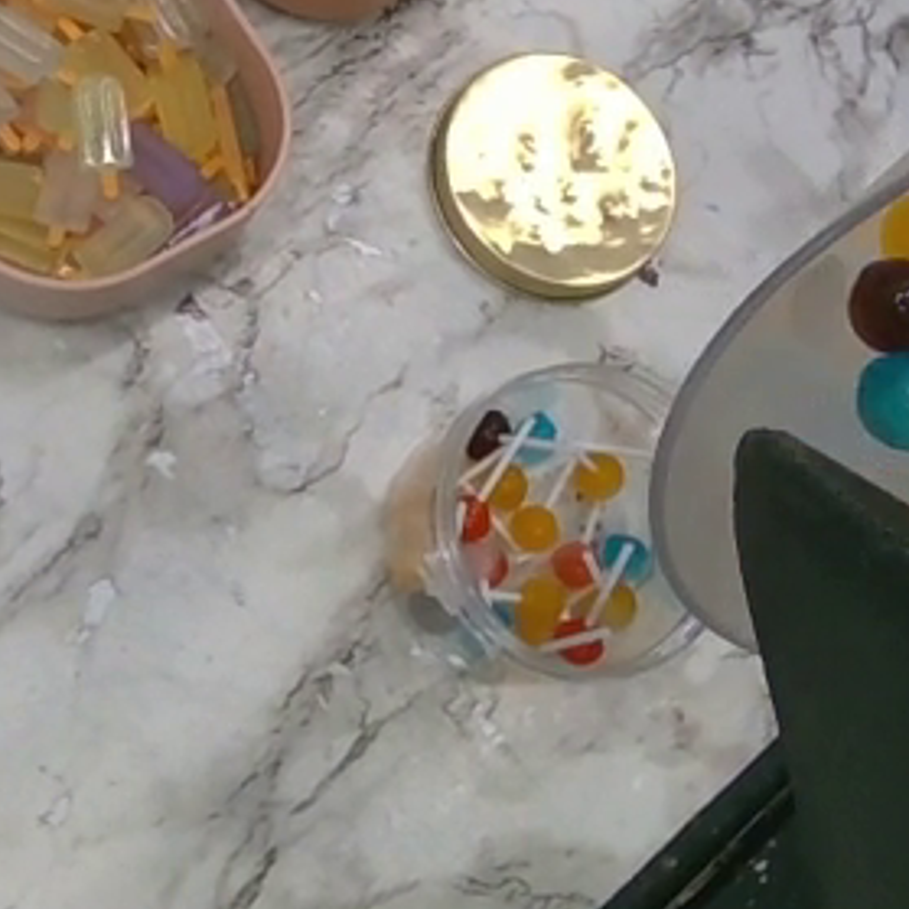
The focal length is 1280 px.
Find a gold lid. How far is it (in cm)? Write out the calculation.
Position in the image: (552, 158)
Opposite edges: (552, 57), (552, 298)
Size in the image = 298 − 57 = 241 px
Actual size ≈ 8.3 cm
Distance = focal length × actual size ÷ size in the image = 1280 × 8.3 ÷ 241 = 44.1 cm
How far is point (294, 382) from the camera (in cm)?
38.1
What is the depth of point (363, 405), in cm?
38.5
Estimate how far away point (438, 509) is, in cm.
37.4
